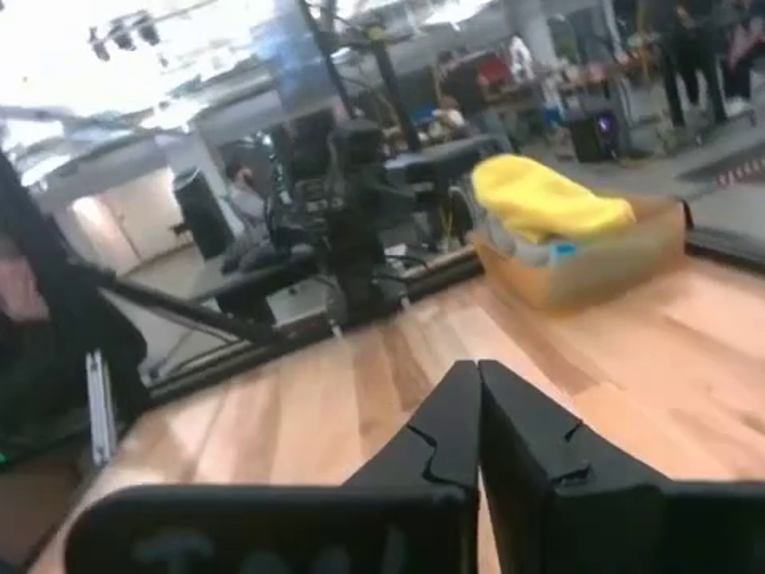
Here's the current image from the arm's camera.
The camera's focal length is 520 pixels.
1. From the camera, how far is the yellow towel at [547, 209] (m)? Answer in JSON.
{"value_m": 0.584}
